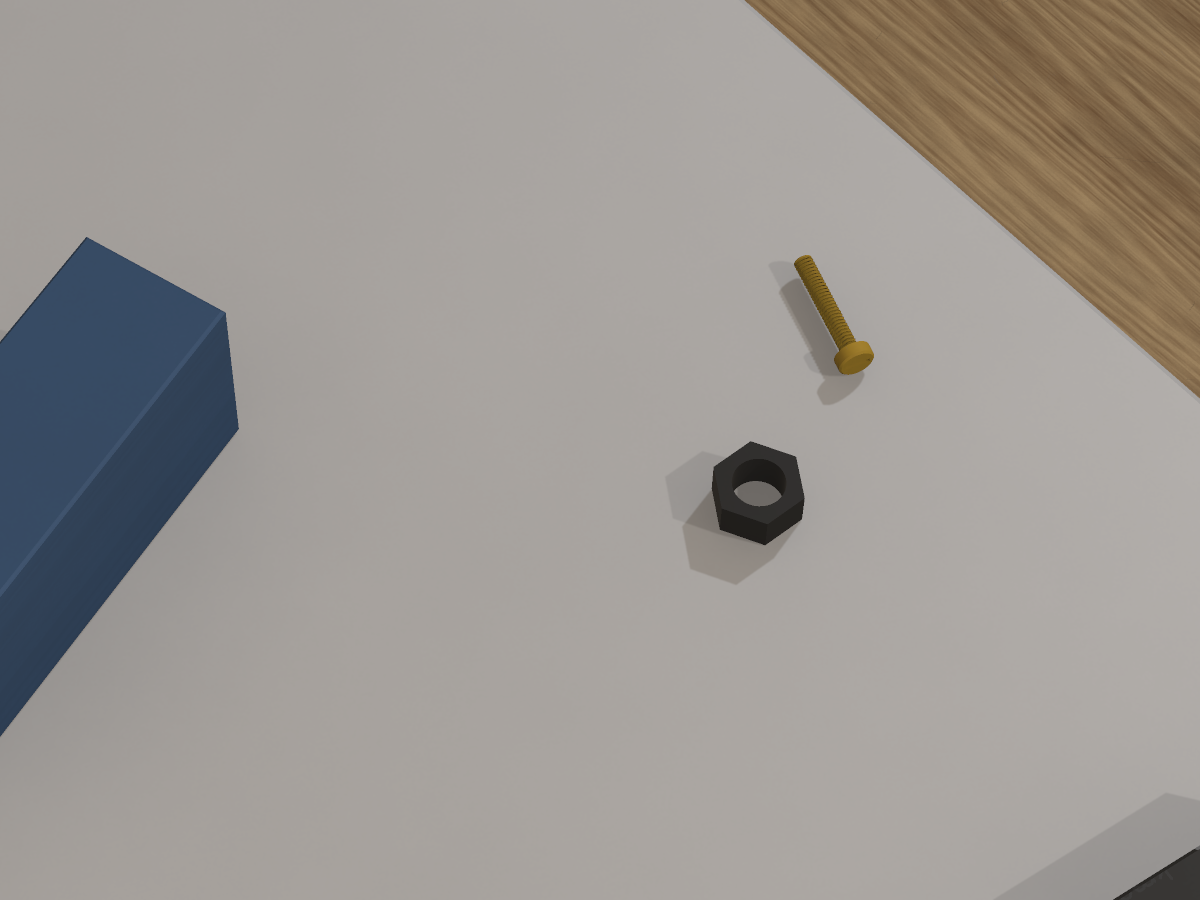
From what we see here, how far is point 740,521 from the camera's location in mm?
753

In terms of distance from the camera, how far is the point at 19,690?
2.395ft

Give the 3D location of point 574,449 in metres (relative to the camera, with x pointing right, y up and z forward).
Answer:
(-0.005, 0.000, 0.767)

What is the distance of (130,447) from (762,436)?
0.127 m

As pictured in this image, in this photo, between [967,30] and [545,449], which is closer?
[545,449]

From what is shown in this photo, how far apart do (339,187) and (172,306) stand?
0.076 meters

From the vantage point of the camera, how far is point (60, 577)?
0.721 m

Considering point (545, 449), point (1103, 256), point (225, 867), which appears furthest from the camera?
point (1103, 256)

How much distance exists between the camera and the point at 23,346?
726mm

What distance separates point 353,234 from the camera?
31.17 inches

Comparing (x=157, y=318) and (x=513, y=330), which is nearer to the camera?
(x=157, y=318)

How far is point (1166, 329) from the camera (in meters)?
1.785

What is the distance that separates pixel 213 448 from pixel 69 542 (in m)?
0.051

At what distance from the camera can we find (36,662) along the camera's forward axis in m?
0.731

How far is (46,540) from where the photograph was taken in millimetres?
707

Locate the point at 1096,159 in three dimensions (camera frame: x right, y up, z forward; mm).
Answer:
(230, 134, 1831)

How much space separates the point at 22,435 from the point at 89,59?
0.123m

